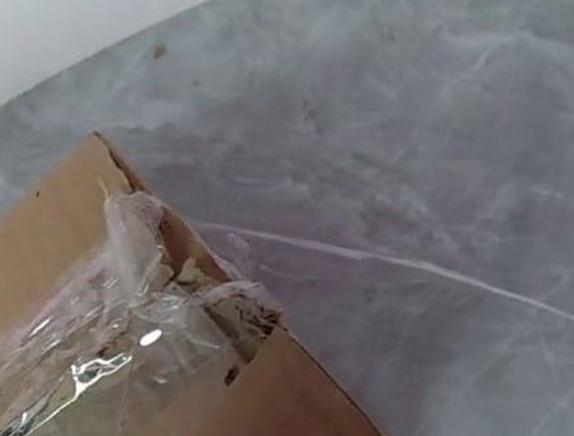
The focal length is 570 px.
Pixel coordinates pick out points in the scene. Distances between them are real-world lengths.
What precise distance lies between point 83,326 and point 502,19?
35.5 centimetres

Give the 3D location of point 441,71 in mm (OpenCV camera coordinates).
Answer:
(103, -97, 358)

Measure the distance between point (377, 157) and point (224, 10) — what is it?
200 millimetres

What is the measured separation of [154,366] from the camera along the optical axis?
4.87 inches

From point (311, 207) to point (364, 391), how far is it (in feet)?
0.370

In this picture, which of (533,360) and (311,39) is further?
(311,39)

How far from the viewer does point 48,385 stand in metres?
0.126

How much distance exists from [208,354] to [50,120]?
379mm

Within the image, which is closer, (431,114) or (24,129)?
(431,114)

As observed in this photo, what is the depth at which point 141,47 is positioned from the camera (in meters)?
0.450

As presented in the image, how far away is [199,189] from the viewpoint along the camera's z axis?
361 mm

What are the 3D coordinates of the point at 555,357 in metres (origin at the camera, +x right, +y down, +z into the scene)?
(0.136, 0.068, 0.255)

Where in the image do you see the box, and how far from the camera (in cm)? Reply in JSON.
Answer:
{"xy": [32, 405], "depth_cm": 12.5}

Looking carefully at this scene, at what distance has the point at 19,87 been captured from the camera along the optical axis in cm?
46.7

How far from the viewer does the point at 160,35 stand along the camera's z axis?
0.450m

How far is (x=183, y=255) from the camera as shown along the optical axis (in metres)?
0.136

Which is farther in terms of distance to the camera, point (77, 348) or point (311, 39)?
point (311, 39)

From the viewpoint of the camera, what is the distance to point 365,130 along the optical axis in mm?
350
